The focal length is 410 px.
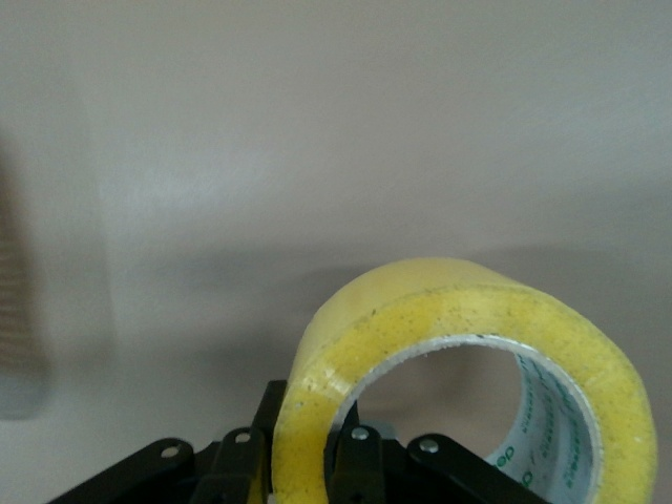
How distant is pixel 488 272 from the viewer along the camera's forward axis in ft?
0.442

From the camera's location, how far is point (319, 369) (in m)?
0.119

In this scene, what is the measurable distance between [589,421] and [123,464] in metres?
0.132

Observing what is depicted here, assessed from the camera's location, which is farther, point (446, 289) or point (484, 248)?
point (484, 248)

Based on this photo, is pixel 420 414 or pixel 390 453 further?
pixel 420 414

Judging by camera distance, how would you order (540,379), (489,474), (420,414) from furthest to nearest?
(420,414), (540,379), (489,474)

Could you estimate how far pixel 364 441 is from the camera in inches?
4.50

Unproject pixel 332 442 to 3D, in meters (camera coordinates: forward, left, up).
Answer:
(0.121, 0.002, -0.056)

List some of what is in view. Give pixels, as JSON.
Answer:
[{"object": "tape", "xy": [462, 352]}]

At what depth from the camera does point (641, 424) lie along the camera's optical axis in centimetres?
12.1

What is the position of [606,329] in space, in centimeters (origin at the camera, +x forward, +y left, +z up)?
(22.1, -14.7, -4.1)

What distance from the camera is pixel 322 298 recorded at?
0.777 feet

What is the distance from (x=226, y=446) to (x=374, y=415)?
0.123 metres

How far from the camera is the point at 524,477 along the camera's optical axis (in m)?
0.156

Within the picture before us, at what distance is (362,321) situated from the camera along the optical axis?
4.61 inches

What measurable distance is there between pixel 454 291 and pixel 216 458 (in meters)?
0.079

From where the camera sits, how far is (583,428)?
126 millimetres

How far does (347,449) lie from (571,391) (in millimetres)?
69
